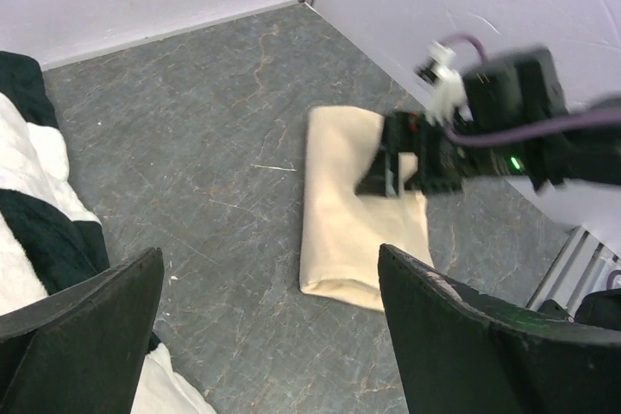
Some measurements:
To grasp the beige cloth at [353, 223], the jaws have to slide right.
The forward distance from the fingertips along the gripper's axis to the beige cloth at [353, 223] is 21.7 cm.
